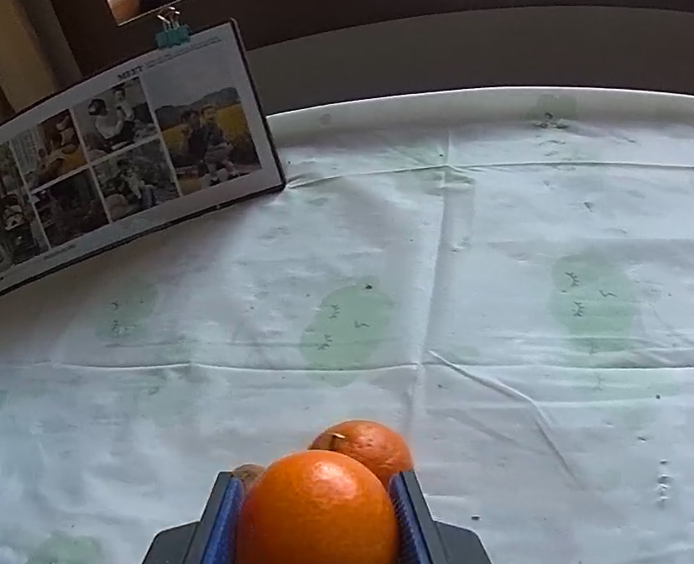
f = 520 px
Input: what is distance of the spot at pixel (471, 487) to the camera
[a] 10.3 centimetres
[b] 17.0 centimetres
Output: b
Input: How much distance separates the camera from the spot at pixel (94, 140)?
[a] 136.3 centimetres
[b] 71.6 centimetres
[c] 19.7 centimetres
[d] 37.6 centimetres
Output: d
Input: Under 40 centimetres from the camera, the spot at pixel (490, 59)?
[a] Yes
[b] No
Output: b
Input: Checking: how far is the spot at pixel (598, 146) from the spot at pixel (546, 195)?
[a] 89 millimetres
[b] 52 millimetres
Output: a
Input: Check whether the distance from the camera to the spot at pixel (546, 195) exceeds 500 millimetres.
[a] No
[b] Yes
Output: a
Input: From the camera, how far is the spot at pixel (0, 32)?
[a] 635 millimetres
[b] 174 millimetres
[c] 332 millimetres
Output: a
